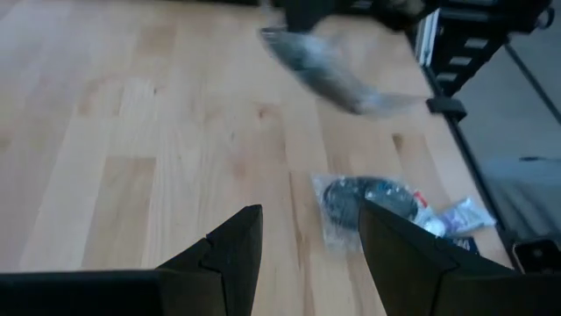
- In order to align with the dark round content at 347,191, should the arm translate left or right?
- Right
- what's the forward distance to the dark round content at 347,191 from the fingertips along the gripper's axis
Measure in centimeters.
- About 16.8 centimetres
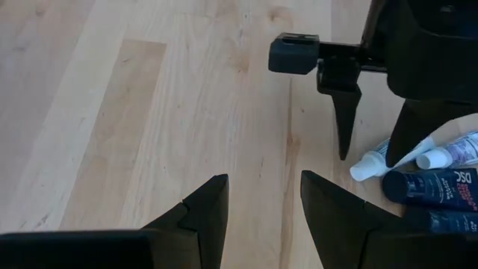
- In order to align with the white tube at 453,155, should the arm translate left or right?
- Right
- what's the forward distance to the white tube at 453,155 from the fingertips along the gripper's axis
Measure in centimeters.
- About 10.7 centimetres
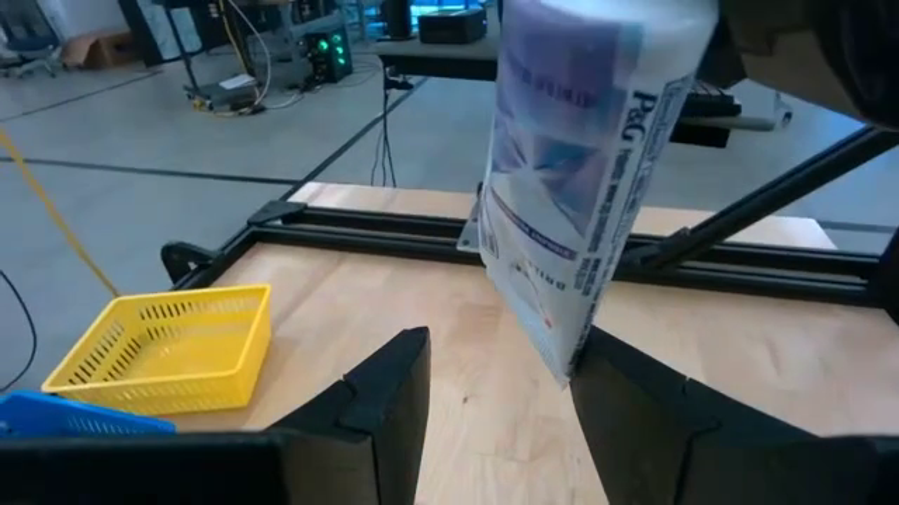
- In order to align with the yellow tray at 166,357, should the arm translate left or right?
- Left
- what's the forward distance to the yellow tray at 166,357 from the fingertips along the gripper's axis
Measure in centimeters.
- About 28.1 centimetres
